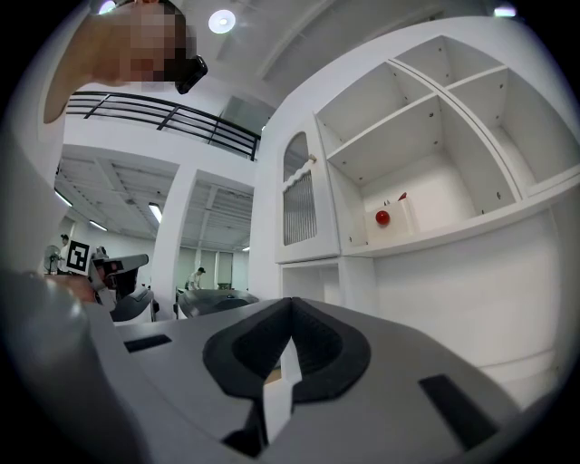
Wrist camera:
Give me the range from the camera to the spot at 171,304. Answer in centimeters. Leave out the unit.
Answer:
94
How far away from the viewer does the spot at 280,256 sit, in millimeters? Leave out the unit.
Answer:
523
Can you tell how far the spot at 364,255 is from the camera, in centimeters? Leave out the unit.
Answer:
34
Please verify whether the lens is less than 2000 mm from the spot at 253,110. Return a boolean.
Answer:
false
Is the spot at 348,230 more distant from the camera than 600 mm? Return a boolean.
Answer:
false
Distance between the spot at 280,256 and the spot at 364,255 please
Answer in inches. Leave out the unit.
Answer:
12
